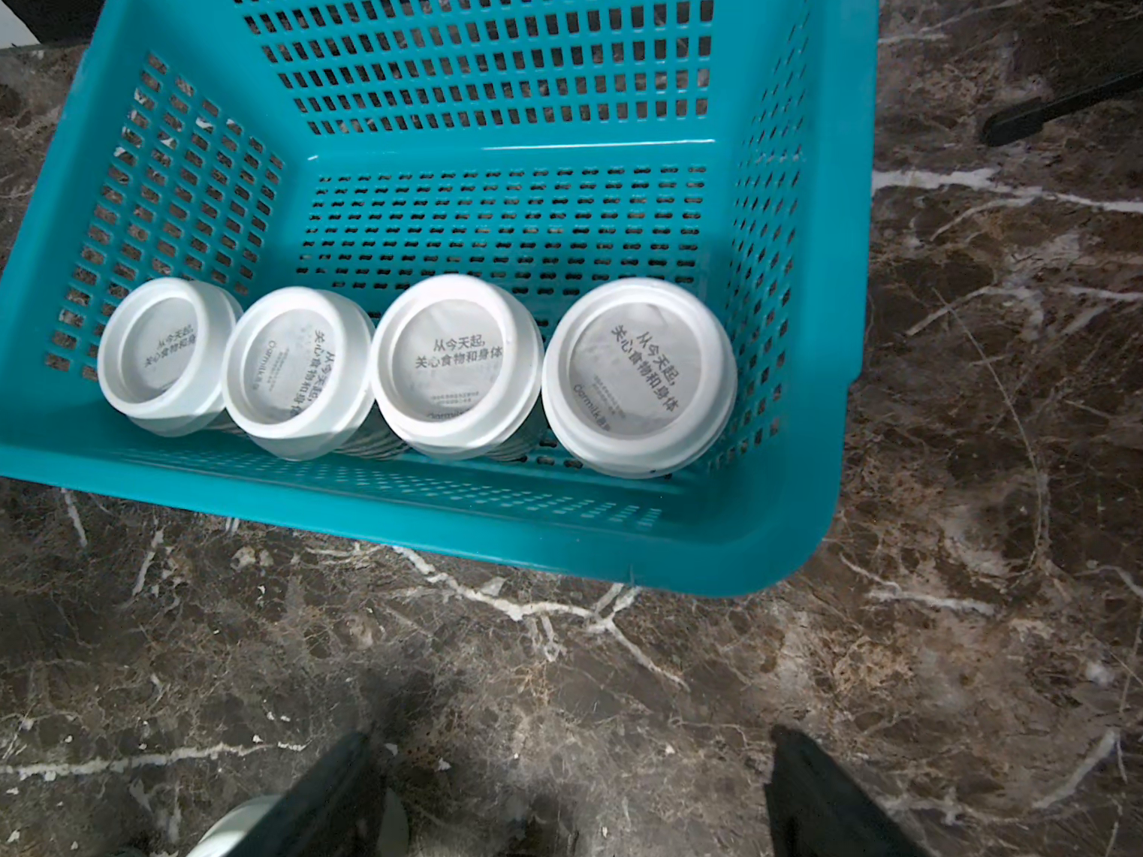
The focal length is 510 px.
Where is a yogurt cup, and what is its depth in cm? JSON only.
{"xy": [642, 377], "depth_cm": 19.3}
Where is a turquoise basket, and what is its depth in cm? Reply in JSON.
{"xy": [552, 148], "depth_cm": 30.2}
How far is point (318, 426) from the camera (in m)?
0.213
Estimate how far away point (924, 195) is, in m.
0.255
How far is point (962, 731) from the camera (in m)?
0.208
